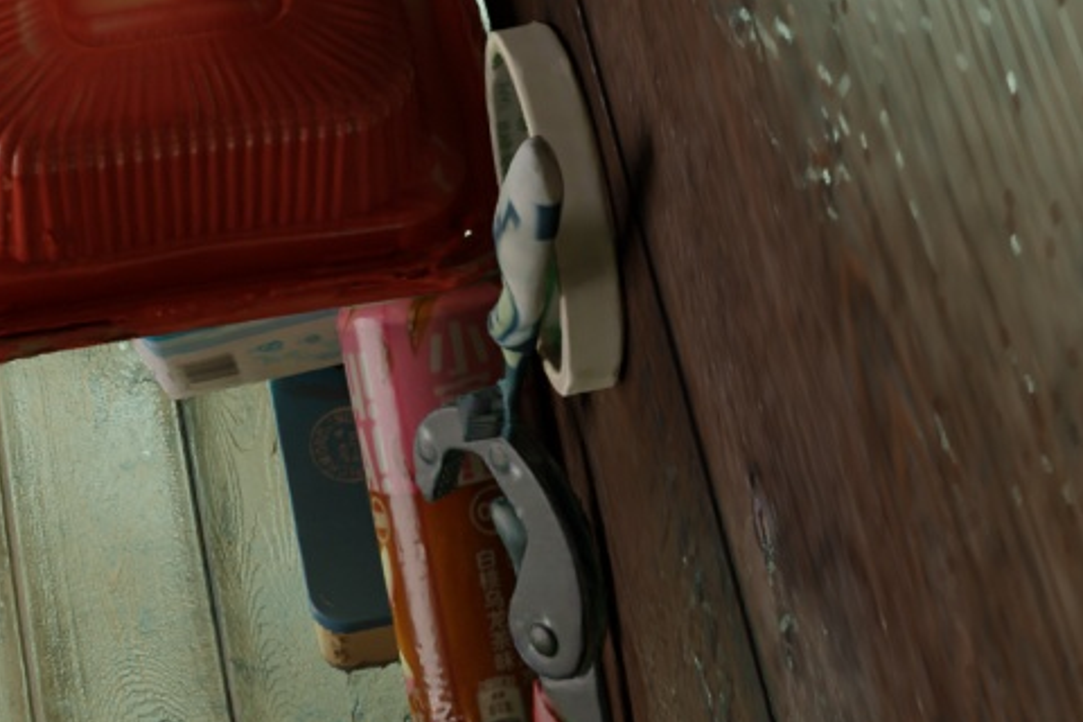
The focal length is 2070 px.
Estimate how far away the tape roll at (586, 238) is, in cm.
48.2
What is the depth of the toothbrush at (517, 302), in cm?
46.8
